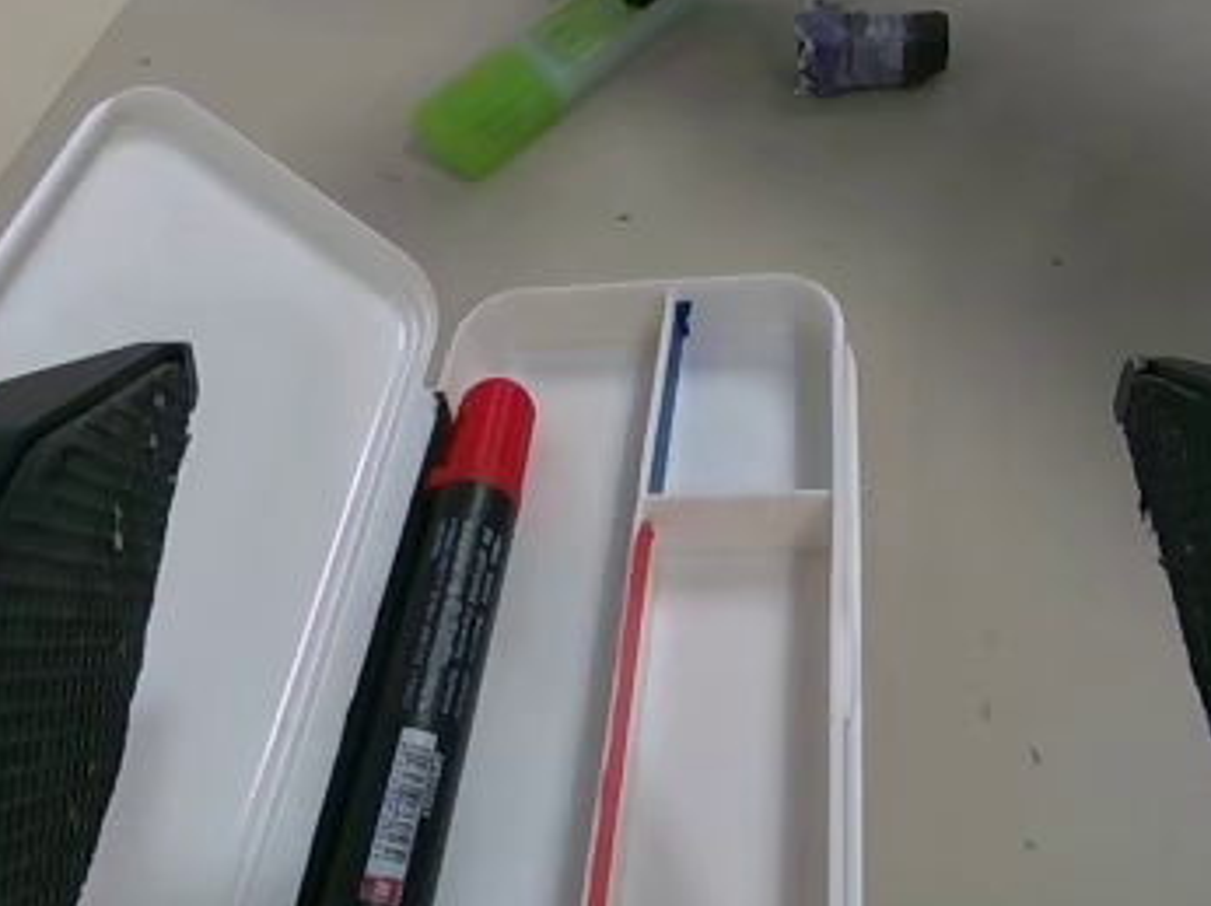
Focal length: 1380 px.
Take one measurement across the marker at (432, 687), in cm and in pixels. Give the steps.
Physical size: about 1.6 cm
Endpoints: (386, 677), (475, 698)
Size in the image = sqrt((475 - 386)^2 + (698 - 677)^2) = 91 px
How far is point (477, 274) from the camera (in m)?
0.345
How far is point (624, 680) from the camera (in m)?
0.241
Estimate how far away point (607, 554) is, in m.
0.272
